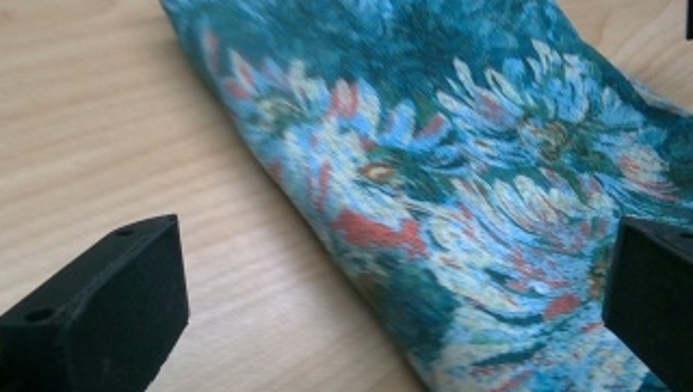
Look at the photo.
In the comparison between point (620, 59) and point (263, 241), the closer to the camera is point (263, 241).
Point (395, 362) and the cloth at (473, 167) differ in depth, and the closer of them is point (395, 362).
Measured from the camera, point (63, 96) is 18.3 centimeters away.
